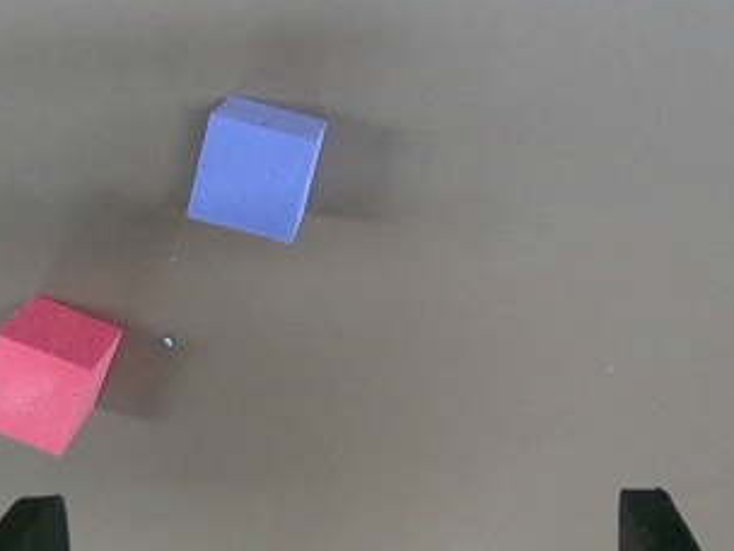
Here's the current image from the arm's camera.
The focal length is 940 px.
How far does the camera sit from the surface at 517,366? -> 0.603m
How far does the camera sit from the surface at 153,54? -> 0.546m
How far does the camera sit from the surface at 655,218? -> 0.562m
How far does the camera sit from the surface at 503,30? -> 0.528m
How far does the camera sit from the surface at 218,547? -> 0.663m
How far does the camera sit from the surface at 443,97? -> 0.545m
